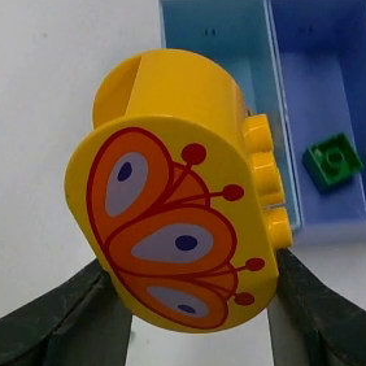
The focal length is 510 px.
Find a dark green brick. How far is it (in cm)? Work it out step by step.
Pixel: (334, 161)
Opposite edges: (310, 174), (355, 151)
Size in the image = √((355 − 310)² + (174 − 151)²) = 51 px
Real size ≈ 3.7 cm
Distance = focal length × real size ÷ size in the image = 510 × 3.7 ÷ 51 = 37.0 cm
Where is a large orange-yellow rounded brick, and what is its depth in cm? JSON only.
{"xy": [175, 220], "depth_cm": 10.5}
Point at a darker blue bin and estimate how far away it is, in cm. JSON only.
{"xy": [318, 77], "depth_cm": 41.1}
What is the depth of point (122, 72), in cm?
11.2
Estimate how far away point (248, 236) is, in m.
0.107
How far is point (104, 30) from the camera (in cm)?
41.1
